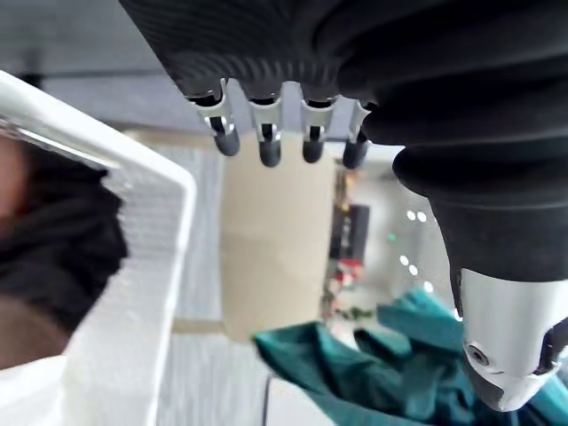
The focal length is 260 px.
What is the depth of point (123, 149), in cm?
25.2
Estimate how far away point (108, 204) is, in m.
0.28
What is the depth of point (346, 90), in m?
0.07
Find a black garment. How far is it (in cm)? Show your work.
Position in the image: (82, 225)
Edges: (45, 311), (85, 166)
Size in the image = √((85 − 45)² + (311 − 166)²) = 150 px
Physical size ≈ 13.7 cm
Distance from the camera = focal length × physical size / size in the image = 260 × 13.7 / 150 = 23.7 cm
